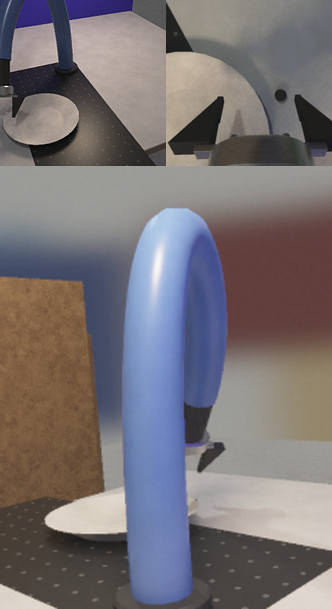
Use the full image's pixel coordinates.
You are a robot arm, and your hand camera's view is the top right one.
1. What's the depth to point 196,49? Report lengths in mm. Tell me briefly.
Measured from the camera, point 196,49 is 247 millimeters away.
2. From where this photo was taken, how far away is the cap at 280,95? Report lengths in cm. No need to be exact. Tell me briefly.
The distance from the camera to the cap at 280,95 is 22 centimeters.
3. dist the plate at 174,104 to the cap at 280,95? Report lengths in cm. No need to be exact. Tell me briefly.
Taking depth into account, the plate at 174,104 and the cap at 280,95 are 14 centimeters apart.
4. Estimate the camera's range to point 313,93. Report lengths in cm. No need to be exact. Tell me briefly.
Point 313,93 is at a depth of 22 centimeters.
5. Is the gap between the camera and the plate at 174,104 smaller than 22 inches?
Yes
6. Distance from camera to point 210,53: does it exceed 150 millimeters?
Yes
